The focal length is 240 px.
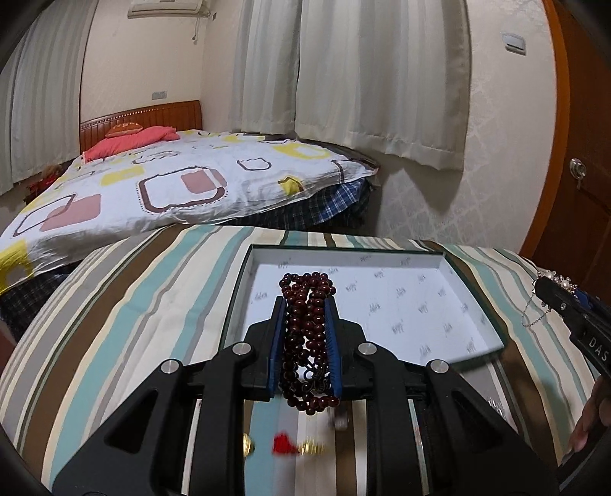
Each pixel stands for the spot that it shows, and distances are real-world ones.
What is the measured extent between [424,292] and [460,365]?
148 millimetres

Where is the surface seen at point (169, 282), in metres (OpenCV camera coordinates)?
(-0.201, 0.054, 0.303)

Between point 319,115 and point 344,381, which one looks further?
point 319,115

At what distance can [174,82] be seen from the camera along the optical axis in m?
1.80

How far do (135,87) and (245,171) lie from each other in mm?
2214

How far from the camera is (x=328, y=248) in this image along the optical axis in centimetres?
36.0

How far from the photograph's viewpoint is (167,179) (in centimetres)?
60.1

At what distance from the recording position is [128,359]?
18.5 centimetres

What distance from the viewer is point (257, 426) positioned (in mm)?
158

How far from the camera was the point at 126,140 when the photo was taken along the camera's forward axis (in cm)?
139.4

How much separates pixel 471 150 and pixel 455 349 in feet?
2.57

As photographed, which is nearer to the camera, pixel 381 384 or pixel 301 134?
pixel 381 384

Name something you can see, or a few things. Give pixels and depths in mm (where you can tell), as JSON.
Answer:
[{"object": "green tray", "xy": [473, 353]}, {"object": "striped tablecloth", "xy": [126, 335], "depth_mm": 210}, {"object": "bed", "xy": [152, 187], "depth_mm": 557}, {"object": "dark red bead bracelet", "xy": [307, 335]}]

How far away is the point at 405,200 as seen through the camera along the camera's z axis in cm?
95.6

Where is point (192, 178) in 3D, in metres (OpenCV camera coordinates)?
(-0.343, -0.204, 0.634)

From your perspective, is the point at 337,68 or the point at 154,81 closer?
the point at 337,68

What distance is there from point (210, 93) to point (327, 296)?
8.562 feet

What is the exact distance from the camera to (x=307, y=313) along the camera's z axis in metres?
0.12
